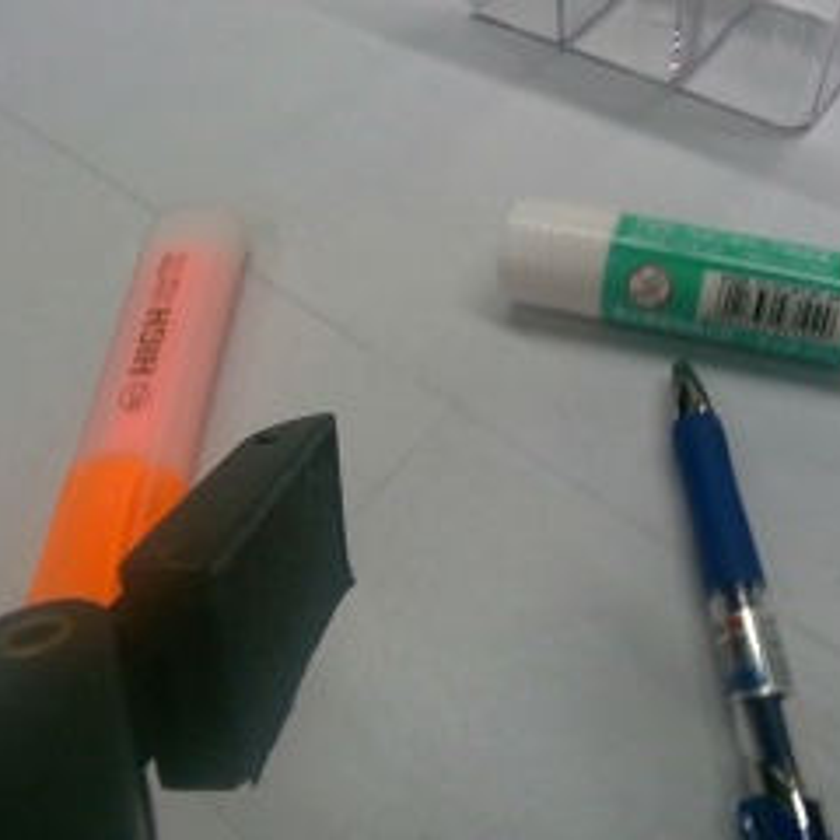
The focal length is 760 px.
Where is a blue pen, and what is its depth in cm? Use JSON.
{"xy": [729, 568], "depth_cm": 14.5}
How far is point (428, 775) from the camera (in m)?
0.14
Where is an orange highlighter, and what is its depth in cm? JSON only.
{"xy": [145, 425], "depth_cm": 16.7}
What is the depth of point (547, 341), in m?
0.19
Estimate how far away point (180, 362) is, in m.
0.18
